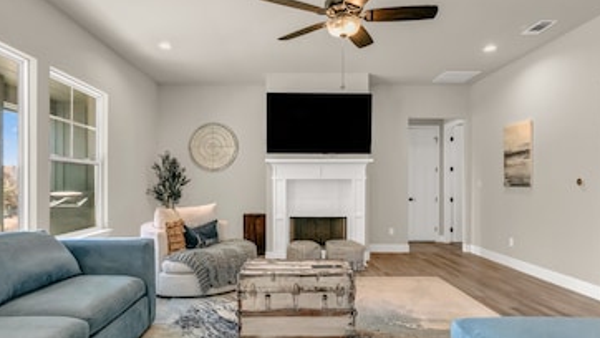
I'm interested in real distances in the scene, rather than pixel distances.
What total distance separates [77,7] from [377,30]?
2.96 metres

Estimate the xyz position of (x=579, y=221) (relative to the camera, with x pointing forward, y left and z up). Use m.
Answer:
(4.33, -2.89, -0.55)

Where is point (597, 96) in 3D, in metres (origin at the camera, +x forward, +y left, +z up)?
(4.17, -2.90, 0.69)

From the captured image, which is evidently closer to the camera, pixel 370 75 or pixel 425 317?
pixel 425 317

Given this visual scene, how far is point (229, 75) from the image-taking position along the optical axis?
620cm

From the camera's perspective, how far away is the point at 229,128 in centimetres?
665

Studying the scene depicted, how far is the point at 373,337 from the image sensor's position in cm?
282

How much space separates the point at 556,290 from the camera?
428cm

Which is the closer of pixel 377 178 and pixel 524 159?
pixel 524 159

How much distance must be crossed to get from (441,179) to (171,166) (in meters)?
5.05

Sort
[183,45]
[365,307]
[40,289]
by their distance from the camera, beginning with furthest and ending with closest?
[183,45] > [365,307] > [40,289]

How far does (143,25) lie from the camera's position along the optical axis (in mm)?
4301

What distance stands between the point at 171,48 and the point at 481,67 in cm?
414

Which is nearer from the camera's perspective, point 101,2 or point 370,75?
point 101,2

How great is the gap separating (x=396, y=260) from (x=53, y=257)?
14.9 ft

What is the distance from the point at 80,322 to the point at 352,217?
450 cm

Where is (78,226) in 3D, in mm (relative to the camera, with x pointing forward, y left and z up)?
(4425, 2449, -638)

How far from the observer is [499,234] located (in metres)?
5.80

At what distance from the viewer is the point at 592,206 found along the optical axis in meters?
4.16

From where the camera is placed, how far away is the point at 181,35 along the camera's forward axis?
459cm

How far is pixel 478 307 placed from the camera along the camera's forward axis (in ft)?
11.8

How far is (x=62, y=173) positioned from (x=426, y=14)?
3.71m

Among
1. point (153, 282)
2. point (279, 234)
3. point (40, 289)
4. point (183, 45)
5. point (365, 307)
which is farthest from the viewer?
point (279, 234)
